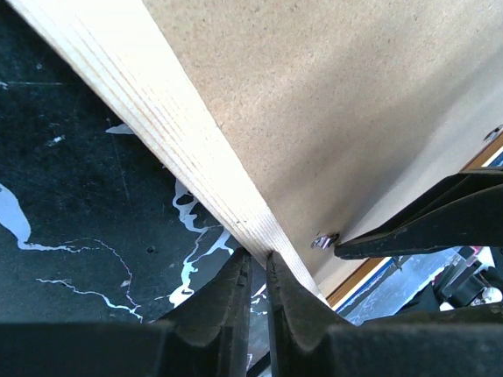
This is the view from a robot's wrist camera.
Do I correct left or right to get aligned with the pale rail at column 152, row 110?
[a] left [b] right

a

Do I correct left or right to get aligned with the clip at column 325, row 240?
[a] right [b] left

a

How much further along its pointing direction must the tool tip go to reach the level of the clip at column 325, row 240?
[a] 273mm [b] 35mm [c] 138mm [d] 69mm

b

